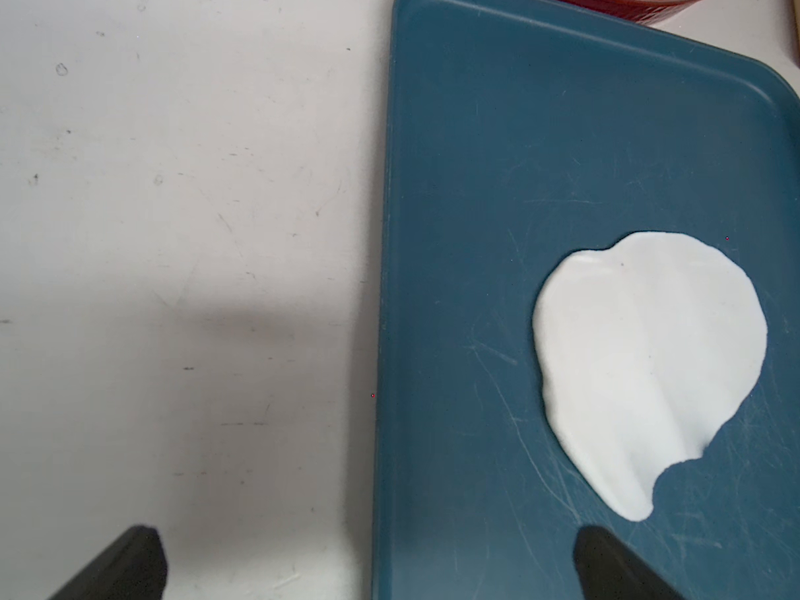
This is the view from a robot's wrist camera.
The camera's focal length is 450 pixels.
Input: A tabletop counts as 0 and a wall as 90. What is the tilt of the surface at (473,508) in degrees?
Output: 1°
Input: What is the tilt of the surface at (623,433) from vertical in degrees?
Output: 88°
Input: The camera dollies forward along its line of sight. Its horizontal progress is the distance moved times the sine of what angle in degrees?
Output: 23°
